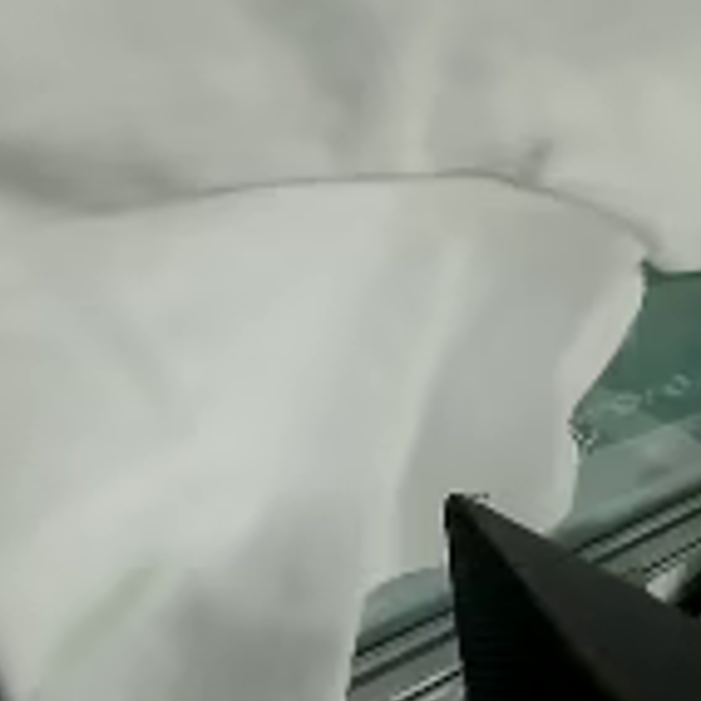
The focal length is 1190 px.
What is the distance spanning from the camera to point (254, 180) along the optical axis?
0.165 meters

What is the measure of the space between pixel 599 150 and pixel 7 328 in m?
0.120

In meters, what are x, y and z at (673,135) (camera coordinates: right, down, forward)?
(0.063, -0.042, 0.239)

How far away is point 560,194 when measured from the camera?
22.5cm

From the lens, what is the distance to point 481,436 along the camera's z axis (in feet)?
0.892

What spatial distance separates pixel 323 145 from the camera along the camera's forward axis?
0.557ft

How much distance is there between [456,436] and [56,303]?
0.127m

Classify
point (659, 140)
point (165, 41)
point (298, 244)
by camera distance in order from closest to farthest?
point (165, 41)
point (298, 244)
point (659, 140)

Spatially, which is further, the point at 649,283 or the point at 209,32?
the point at 649,283

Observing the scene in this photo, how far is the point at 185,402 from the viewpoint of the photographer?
18.8 centimetres

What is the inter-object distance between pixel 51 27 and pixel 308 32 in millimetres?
38

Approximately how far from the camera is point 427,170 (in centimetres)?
19.1

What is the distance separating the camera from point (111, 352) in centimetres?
16.9

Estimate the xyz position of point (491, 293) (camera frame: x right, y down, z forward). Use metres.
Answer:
(0.027, -0.011, 0.231)

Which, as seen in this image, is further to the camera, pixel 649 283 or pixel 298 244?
pixel 649 283

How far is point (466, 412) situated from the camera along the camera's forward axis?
10.20 inches

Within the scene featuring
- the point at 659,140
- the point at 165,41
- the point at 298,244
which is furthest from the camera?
the point at 659,140

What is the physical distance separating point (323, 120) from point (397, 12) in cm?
1.8

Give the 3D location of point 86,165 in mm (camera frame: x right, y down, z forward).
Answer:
(-32, -23, 143)

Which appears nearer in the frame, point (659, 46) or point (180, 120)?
point (180, 120)

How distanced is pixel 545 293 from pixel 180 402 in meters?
0.092

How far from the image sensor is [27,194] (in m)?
0.141

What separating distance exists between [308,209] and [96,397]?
0.042 metres
